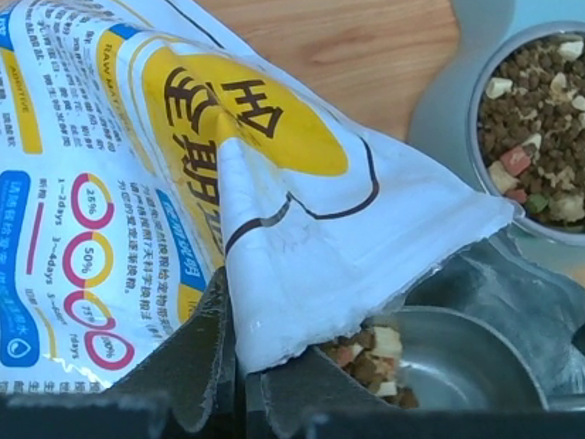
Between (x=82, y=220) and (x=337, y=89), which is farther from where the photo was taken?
(x=337, y=89)

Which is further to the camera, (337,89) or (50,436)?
(337,89)

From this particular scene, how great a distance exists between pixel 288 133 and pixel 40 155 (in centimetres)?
7.6

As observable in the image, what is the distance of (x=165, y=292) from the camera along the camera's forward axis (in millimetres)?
163

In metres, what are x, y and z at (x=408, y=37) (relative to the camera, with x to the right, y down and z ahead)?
(0.077, -0.122, 0.415)

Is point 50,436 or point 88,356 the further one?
point 88,356

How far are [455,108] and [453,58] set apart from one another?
59mm

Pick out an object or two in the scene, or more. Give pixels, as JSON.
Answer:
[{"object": "scoop", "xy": [470, 361]}]

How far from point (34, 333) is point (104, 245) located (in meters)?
0.031

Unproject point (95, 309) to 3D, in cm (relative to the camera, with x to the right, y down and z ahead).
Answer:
(-5.4, 2.5, 16.4)

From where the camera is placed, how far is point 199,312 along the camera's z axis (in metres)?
0.111

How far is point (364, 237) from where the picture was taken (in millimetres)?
136

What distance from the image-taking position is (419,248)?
14.0 cm

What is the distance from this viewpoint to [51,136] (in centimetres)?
17.2

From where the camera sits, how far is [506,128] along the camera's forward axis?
371 mm

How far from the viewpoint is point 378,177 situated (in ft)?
0.505

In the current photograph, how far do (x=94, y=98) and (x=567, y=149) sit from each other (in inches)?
11.51

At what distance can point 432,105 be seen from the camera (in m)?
0.392
